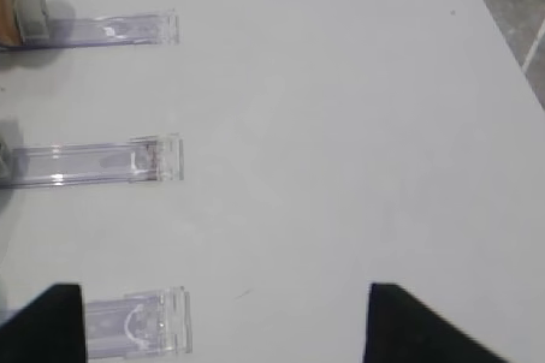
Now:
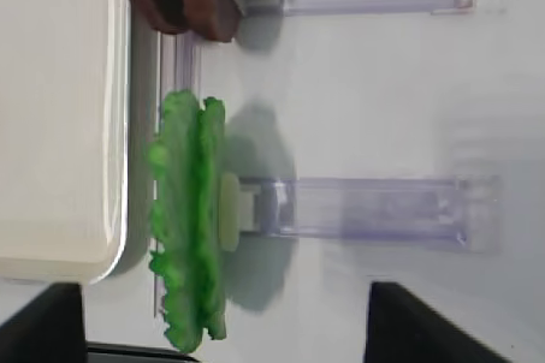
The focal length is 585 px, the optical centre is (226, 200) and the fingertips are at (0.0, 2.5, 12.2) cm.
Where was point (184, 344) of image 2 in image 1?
out of view
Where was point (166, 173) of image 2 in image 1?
out of view
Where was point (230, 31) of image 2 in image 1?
out of view
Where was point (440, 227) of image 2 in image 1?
[140, 342]
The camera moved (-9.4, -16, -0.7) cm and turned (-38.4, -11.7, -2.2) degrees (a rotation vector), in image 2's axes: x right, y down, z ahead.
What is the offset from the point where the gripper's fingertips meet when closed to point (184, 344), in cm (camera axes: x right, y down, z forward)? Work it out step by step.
Same point in image 1: out of view, so can't triangulate
Depth ~ 24.1 cm
Right of the camera = (x - centre x) * depth / focal length = (184 - 226) * 24.1 / 585 = -1.7 cm
Down from the camera = (y - centre y) * depth / focal length = (344 - 200) * 24.1 / 585 = 5.9 cm
From the fingertips = (right, down, depth) - fingertips = (-1.7, 5.9, 24.1) - (0.0, 2.5, 12.2) = (-1.7, 3.4, 11.9) cm
Between the fingers? no
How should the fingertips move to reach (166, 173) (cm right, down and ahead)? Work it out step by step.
Same point in image 1: out of view, so can't triangulate
Depth ~ 21.7 cm
Right of the camera = (x - centre x) * depth / focal length = (166 - 226) * 21.7 / 585 = -2.2 cm
Down from the camera = (y - centre y) * depth / focal length = (173 - 200) * 21.7 / 585 = -1.0 cm
From the fingertips = (right, down, depth) - fingertips = (-2.2, -1.0, 21.7) - (0.0, 2.5, 12.2) = (-2.2, -3.5, 9.5) cm
Between the fingers? no
